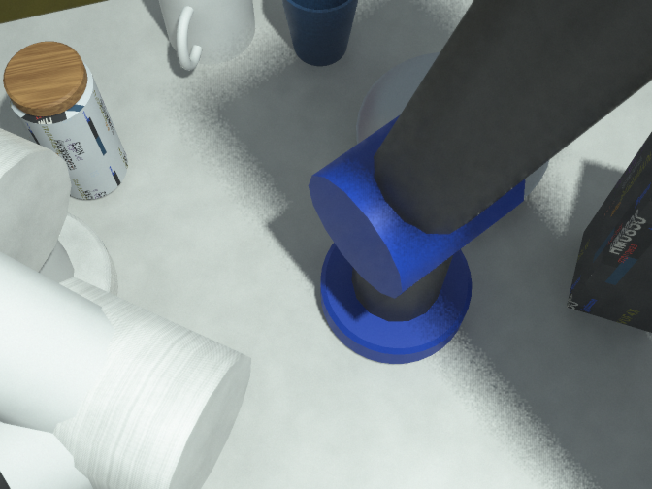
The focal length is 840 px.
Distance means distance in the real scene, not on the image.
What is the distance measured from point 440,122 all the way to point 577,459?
0.393 m

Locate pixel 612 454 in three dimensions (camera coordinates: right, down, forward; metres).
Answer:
(0.226, 0.166, 0.671)

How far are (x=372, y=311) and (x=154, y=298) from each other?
19.1 cm

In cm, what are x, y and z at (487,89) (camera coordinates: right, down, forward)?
(6.3, -6.1, 33.1)

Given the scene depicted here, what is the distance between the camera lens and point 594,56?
27.7 cm

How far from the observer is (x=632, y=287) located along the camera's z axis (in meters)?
0.650

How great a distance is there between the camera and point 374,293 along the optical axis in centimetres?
63.8

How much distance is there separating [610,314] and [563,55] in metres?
0.467

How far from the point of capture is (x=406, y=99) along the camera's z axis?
79.5cm

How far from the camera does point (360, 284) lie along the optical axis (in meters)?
0.653

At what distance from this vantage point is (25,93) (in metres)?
0.627

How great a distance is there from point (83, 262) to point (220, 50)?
0.248 m

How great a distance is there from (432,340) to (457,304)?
3.7cm

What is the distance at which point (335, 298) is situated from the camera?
2.252ft

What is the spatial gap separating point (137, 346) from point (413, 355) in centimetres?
27.7

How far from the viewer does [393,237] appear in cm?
49.6

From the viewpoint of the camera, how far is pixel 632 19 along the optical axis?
0.830 ft

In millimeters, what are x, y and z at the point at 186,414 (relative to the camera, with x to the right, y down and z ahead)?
(-74, 91, 447)
